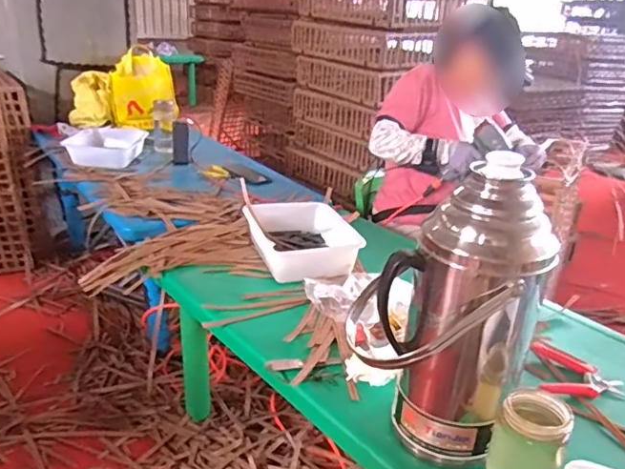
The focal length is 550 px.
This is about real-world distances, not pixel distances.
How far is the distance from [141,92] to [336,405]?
176.1cm

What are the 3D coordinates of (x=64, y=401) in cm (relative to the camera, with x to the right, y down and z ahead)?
(-66.8, 45.3, 144.8)

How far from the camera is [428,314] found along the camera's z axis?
25.17 inches

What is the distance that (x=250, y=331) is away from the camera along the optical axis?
94.7 cm

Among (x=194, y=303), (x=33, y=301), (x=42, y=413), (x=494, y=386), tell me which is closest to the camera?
(x=494, y=386)

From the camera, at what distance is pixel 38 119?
2.240 meters

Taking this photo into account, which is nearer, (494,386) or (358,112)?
(494,386)

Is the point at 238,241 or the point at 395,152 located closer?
the point at 238,241

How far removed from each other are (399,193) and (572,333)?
2.663ft

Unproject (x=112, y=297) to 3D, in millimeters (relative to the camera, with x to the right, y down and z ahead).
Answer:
(-689, 222, 1883)

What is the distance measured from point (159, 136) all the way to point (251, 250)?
3.251 ft

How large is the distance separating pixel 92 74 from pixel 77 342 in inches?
42.50

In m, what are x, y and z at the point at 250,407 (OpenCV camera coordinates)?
(-0.169, 0.475, 1.460)

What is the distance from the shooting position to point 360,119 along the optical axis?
2.837m

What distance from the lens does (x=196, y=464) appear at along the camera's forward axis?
126.2 cm

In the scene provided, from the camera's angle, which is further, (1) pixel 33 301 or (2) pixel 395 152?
(1) pixel 33 301

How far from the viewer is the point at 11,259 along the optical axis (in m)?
2.083

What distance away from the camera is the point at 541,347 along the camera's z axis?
93.5 centimetres

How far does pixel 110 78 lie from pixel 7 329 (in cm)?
102.7

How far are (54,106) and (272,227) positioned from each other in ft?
4.425

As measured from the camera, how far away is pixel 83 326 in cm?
179.1

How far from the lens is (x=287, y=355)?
893mm

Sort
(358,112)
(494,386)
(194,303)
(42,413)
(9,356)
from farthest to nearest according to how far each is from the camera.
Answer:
(358,112) → (9,356) → (42,413) → (194,303) → (494,386)
